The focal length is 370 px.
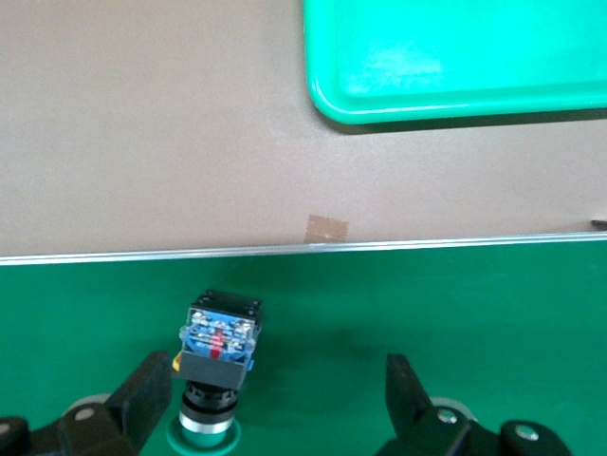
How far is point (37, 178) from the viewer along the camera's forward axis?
27.7cm

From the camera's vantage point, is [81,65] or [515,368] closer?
[515,368]

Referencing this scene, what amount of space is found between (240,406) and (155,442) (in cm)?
5.8

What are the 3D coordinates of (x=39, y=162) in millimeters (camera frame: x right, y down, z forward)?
(-202, -51, 276)

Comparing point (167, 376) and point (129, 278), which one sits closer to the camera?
point (167, 376)

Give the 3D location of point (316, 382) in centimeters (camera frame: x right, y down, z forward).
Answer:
(0.6, 8.6, 20.6)

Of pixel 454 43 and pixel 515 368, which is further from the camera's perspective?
pixel 454 43

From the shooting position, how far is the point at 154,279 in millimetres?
206

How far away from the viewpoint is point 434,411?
107mm

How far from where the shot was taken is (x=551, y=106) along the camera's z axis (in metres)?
0.227

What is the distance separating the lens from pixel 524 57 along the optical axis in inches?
9.69

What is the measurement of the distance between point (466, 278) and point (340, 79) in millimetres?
156

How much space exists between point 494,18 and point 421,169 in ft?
0.362

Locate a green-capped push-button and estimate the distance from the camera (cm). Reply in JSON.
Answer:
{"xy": [216, 367], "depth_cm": 16.4}

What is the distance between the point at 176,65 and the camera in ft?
0.860

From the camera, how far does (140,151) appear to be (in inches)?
10.64

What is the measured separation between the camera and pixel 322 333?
20.3 centimetres

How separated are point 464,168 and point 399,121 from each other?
0.185ft
